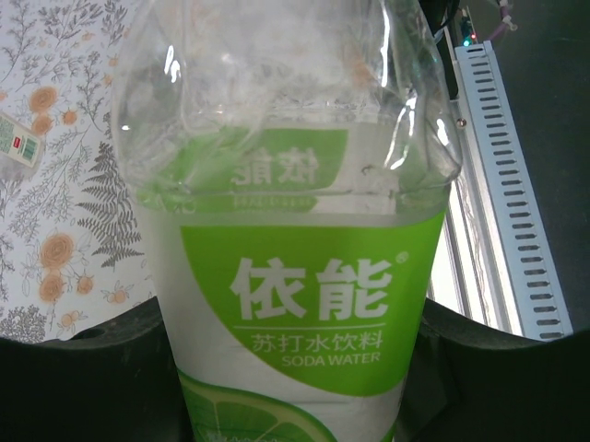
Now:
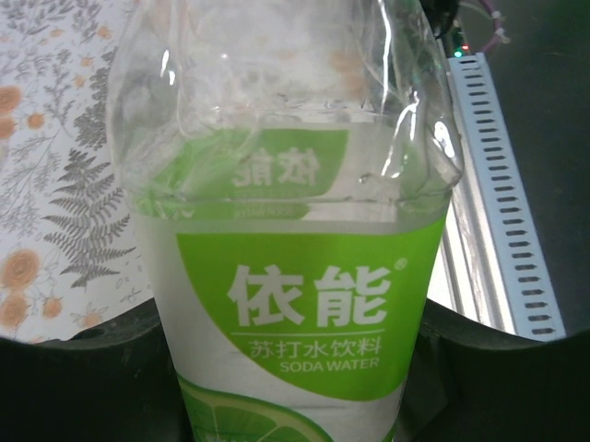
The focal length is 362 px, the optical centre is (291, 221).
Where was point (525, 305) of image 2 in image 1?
[528, 284]
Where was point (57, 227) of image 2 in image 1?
[89, 213]
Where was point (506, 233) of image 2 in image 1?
[510, 216]
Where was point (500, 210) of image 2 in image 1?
[504, 193]
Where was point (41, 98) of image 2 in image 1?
[74, 97]
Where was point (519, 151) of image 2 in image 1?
[525, 136]
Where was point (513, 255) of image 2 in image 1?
[516, 237]
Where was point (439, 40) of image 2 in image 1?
[445, 29]
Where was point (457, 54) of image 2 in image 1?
[465, 43]
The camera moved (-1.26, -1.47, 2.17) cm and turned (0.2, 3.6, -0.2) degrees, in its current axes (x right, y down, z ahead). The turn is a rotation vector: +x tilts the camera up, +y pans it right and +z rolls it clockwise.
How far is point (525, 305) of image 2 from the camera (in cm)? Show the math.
Match in image 1: (528, 284)
Lens distortion: small
With the camera's turn undone = (528, 284) rotated by (-0.2, -3.6, 0.2) degrees = (497, 284)
Disparity in x = 497 - 525 = -28 px
Pixels from centre = 497 - 291 = 206 px
Depth = (focal length * move right - pixels from centre * move ahead) / disparity = (362 * (-1.26) - 206 * 2.17) / (-28) = (-456.12 - 447.02) / (-28) = -903.14 / (-28) = 32.3 cm
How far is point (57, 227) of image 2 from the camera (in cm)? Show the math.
Match in image 1: (89, 213)
Lens distortion: small
With the camera's turn undone = (89, 213) rotated by (-0.2, -3.6, 0.2) degrees = (58, 213)
Disparity in y = 213 - 227 = -14 px
Pixels from centre = 213 - 221 = -8 px
Depth = (focal length * move down - pixels from centre * move ahead) / disparity = (362 * (-1.47) - (-8) * 2.17) / (-14) = (-532.14 - (-17.36)) / (-14) = -514.78 / (-14) = 36.8 cm
